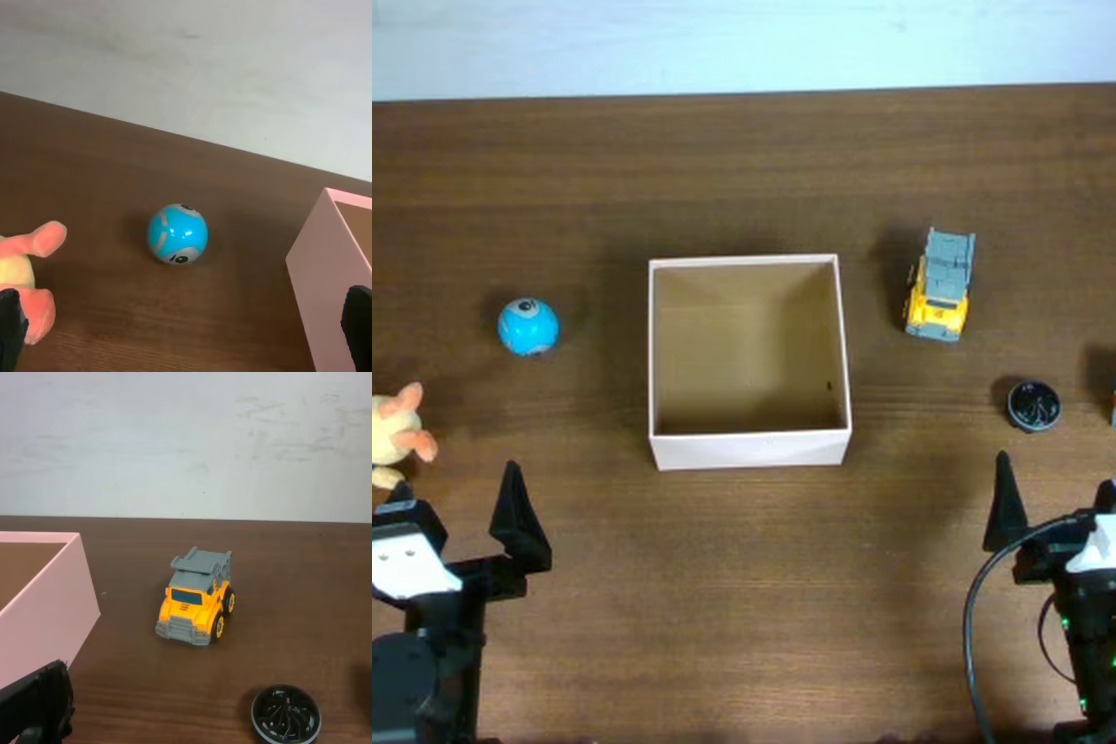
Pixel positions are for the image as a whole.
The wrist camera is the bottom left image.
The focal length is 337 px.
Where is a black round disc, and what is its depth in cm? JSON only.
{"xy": [286, 716], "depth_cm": 24.4}
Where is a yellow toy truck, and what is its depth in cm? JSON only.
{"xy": [196, 606], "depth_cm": 32.5}
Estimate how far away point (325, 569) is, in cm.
47.4
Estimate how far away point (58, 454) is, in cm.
58.6
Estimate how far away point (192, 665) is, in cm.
31.8
